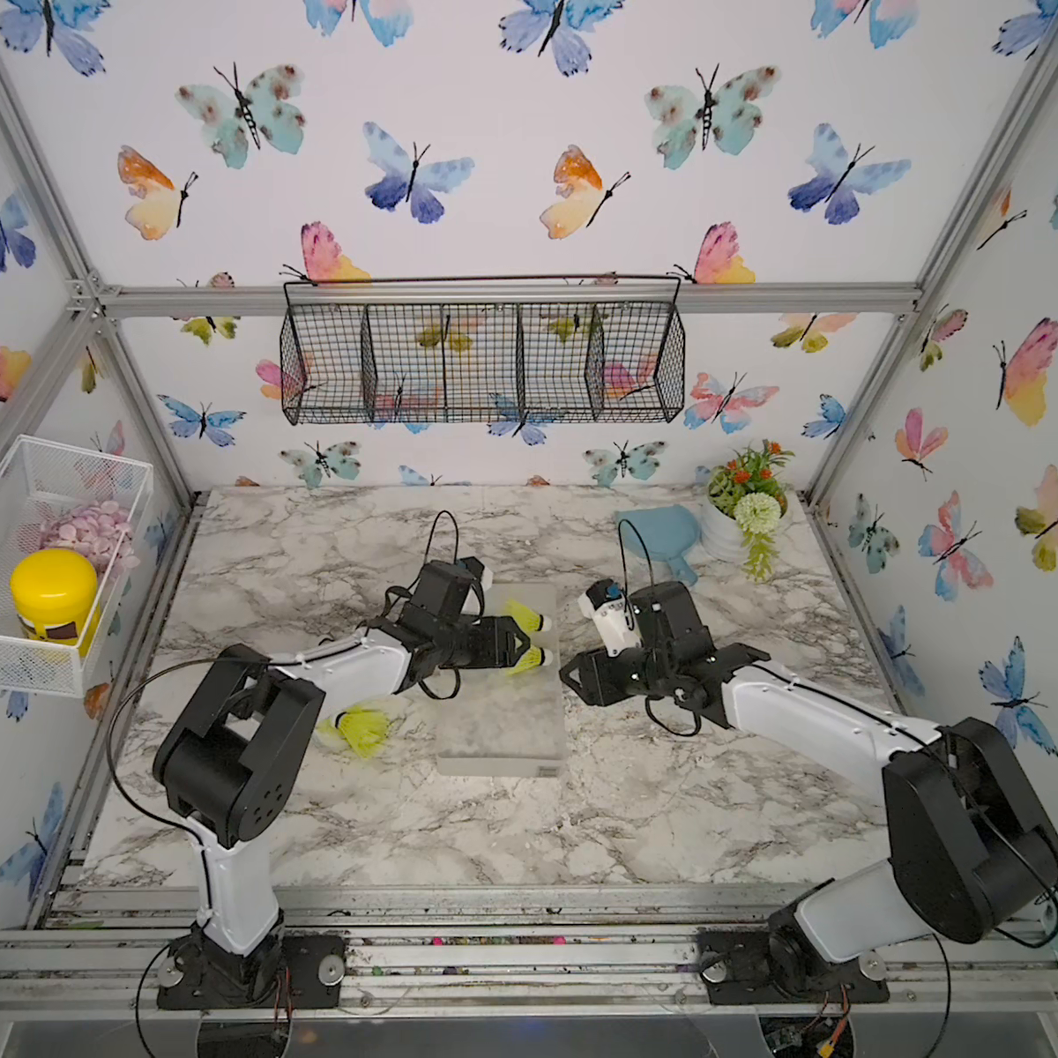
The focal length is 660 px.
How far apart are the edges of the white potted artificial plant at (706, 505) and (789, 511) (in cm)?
12.0
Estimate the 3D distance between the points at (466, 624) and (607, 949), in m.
0.41
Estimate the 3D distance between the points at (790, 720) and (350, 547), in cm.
78.5
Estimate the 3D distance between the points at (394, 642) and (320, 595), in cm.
43.3
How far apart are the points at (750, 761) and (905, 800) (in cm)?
48.7
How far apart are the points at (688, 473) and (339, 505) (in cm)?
65.2
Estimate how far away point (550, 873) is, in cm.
82.7
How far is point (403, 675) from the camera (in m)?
0.70
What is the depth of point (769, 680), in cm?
60.3
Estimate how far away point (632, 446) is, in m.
1.20
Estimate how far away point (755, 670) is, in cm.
60.8
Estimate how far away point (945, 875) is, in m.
0.44
